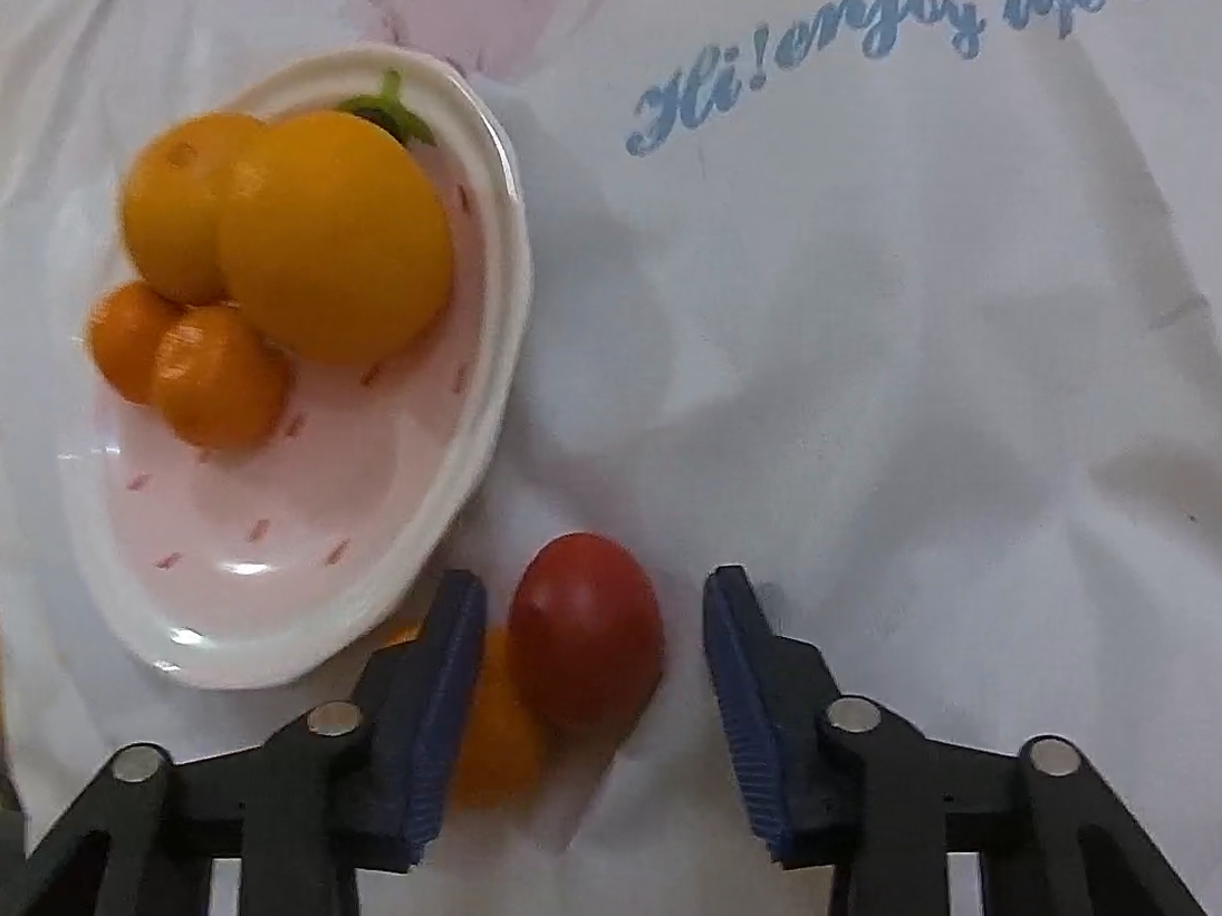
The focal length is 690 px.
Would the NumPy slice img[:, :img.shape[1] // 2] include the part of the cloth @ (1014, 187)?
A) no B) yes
A
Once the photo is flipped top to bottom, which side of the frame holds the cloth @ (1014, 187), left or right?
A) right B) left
A
